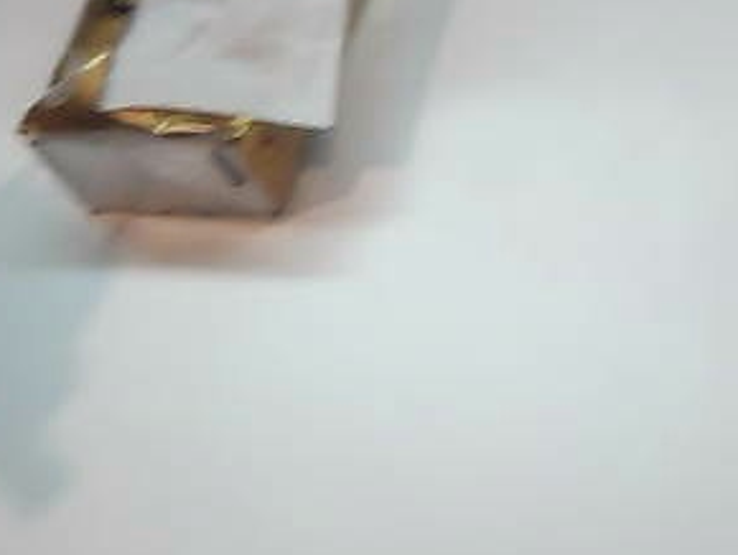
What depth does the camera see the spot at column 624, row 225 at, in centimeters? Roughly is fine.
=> 38 centimeters.
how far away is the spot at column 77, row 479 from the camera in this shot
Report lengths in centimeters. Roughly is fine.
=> 42 centimeters.
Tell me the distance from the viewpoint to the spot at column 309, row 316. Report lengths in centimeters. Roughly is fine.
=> 42 centimeters.
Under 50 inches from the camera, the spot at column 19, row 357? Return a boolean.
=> True
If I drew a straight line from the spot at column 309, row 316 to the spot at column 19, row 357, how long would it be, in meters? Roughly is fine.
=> 0.13 meters.
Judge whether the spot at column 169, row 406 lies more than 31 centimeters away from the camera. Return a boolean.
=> True
